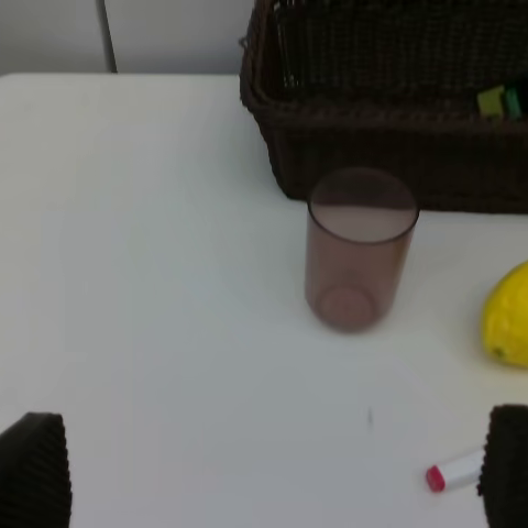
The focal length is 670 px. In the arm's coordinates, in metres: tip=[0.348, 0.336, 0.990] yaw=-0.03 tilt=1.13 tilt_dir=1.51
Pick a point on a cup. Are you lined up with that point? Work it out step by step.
Cup: at (360, 251)
Where the gripper would land if lowered straight down: below the image
Gap right in the image ~ 0.068 m
Gap up in the image ~ 0.207 m
Image right, in the arm's axes = (cos(yaw), sin(yaw)) = (cos(-0.03), sin(-0.03)) = (1.000, -0.030)
Image up, in the arm's axes = (-sin(yaw), cos(yaw)) = (0.030, 1.000)
Move = gap right * image right + gap up * image up = 0.068 * (1.000, -0.030) + 0.207 * (0.030, 1.000) = (0.074, 0.205) m
Target = tip + move = (0.348, 0.336) + (0.074, 0.205) = (0.422, 0.541) m
Length of the move = sqrt(0.074**2 + 0.205**2) = 0.218 m
Lined up (within 0.02 m)? 0.218 >= 0.02, so no
